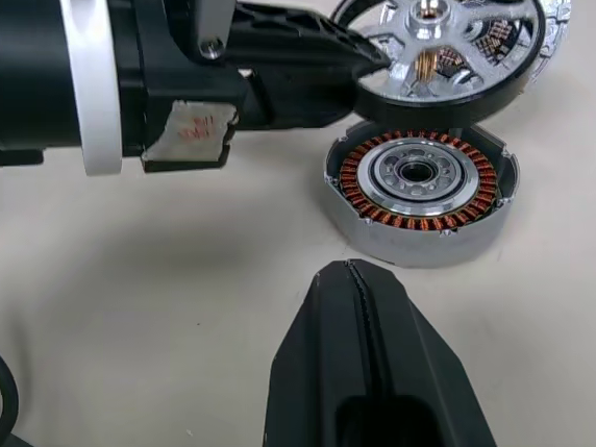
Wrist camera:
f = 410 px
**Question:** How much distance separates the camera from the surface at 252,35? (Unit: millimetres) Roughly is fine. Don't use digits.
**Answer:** one hundred twenty-five millimetres

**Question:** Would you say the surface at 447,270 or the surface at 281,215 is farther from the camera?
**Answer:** the surface at 281,215

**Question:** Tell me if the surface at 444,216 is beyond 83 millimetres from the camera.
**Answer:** yes

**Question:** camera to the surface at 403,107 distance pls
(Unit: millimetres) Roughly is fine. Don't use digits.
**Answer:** one hundred forty-five millimetres

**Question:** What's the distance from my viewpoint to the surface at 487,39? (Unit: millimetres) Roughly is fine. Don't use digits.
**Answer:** one hundred sixty-four millimetres

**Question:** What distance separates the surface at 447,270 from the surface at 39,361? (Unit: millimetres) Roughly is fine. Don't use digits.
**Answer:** one hundred ninety-nine millimetres

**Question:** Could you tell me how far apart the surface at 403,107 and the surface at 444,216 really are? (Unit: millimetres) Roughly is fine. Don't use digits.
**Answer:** sixty-one millimetres

